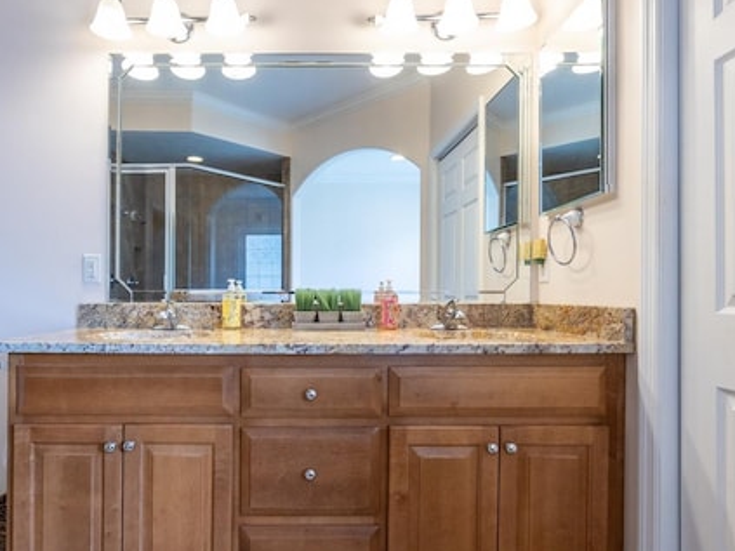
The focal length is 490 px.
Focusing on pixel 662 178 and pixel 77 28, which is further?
pixel 77 28

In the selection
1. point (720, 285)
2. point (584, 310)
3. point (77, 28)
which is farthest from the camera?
point (77, 28)

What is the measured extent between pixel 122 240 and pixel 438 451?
55.5 inches

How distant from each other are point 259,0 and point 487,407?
174cm

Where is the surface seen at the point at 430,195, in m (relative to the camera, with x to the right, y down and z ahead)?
(0.24, -0.31, 1.98)

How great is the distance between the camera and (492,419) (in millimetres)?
1356

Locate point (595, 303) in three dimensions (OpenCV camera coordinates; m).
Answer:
(0.69, 0.09, 1.56)

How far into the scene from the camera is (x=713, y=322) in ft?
3.96

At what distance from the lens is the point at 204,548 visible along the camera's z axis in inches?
49.9

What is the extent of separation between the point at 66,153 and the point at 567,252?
74.1 inches

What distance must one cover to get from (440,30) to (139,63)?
1.17 meters

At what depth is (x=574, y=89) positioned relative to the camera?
1.67 meters

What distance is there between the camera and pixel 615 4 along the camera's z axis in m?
1.52

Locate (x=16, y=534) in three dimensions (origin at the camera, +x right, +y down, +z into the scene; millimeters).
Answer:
(-957, 706, 1228)

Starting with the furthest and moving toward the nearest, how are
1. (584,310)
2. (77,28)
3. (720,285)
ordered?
1. (77,28)
2. (584,310)
3. (720,285)

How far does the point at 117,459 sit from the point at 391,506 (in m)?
0.76

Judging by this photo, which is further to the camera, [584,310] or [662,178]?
[584,310]

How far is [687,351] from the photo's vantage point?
128cm

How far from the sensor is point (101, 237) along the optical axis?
1847 millimetres

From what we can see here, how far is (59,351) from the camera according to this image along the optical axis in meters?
1.26

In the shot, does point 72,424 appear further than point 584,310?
No

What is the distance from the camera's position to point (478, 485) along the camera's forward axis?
4.38 ft

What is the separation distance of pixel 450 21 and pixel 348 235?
89 cm
